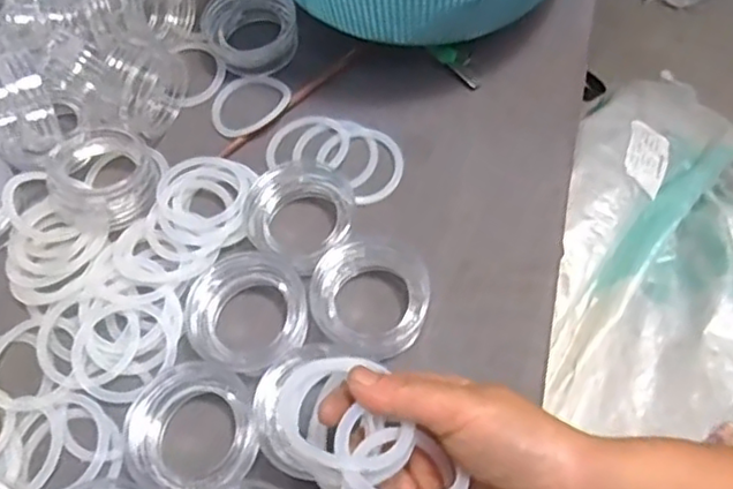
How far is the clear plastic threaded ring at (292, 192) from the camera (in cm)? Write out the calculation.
Endpoints: (301, 163), (301, 275)
Real span ≈ 7.1 cm
Apparent span = 275 - 163 = 112 px
Focal length ≈ 720 px
Depth = focal length * real span / apparent span = 720 * 7.1 / 112 = 45.6 cm
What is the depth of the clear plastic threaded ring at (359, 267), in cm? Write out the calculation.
Endpoints: (308, 300), (430, 300)
Real span ≈ 7.3 cm
Apparent span = 430 - 308 = 122 px
Depth = focal length * real span / apparent span = 720 * 7.3 / 122 = 43.1 cm
